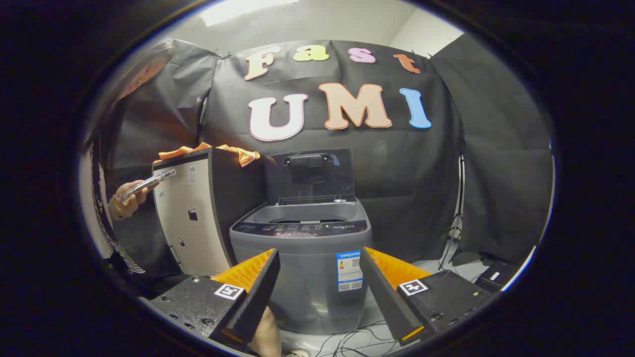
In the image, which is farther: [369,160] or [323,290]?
[369,160]

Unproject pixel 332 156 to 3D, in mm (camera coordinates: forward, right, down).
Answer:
(765, 52, -157)

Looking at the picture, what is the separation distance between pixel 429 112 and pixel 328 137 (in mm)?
697

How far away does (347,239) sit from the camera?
0.329m

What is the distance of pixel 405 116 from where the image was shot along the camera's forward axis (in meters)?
0.776

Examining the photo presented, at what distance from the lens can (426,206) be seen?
0.843 metres

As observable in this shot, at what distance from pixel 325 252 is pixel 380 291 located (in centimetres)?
26.3

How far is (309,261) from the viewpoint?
329mm

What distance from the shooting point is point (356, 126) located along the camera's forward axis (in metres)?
0.778

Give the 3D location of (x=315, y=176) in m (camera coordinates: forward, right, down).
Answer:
(0.776, -0.028, -0.045)

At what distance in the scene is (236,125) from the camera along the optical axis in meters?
0.783

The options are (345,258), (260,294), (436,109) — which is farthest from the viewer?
(436,109)

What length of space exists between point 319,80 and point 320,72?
0.076 meters

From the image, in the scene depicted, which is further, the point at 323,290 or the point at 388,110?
the point at 388,110

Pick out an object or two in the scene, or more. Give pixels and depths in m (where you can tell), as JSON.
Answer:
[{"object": "washing machine", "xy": [302, 262], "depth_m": 0.330}, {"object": "black cloth wall", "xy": [407, 173], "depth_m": 0.797}, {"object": "label", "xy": [349, 270], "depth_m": 0.333}, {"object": "dark control panel", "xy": [300, 228]}, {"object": "tall cabinet", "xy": [191, 218], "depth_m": 0.418}, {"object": "phone", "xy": [148, 183]}]

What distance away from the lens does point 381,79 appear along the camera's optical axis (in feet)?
2.488

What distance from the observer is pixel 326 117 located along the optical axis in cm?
77.5

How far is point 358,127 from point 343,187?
1.200ft
